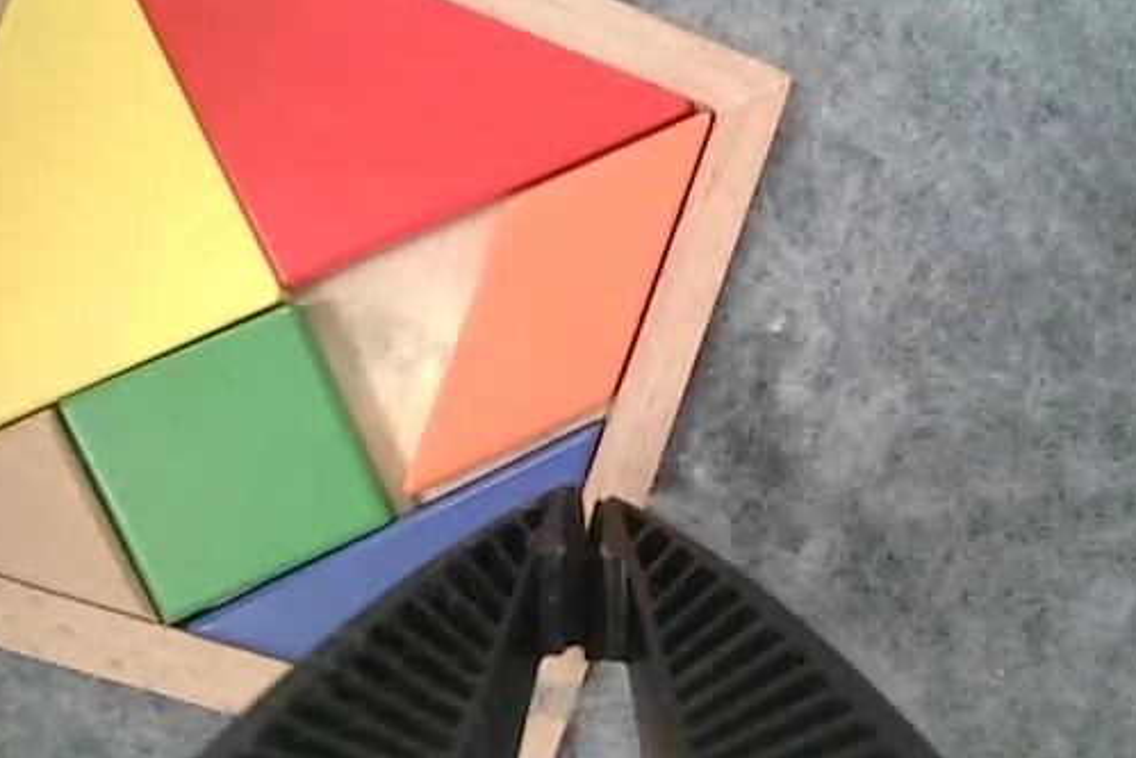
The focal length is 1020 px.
### To stack the large yellow triangle @ (x=85, y=244) on top of the large red triangle @ (x=369, y=110), which way across the picture must the large yellow triangle @ (x=85, y=244) be moved, right or left?
Right

### With y measured upward from the image's bottom edge, is the y of the large red triangle @ (x=369, y=110) greater than the y of the green square?
Yes

### To pass between the large red triangle @ (x=369, y=110) and the large yellow triangle @ (x=85, y=244) without going around either, which side of the large red triangle @ (x=369, y=110) should the fingers skim past, left or right?
Left

### If the gripper ignored the item closer to the image's bottom edge, which of the green square or the large red triangle @ (x=369, y=110) would it pick?
The large red triangle

### To centre the green square, which direction would be productive to pan, left or right?
Left

